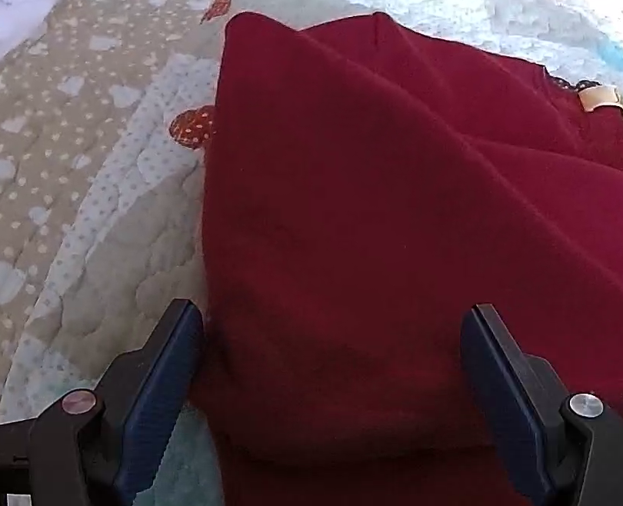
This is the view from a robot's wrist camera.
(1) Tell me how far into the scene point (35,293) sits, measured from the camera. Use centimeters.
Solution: 13.2 cm
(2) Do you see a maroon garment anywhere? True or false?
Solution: True
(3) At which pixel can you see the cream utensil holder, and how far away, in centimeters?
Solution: No cream utensil holder in view
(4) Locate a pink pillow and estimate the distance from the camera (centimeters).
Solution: No pink pillow visible
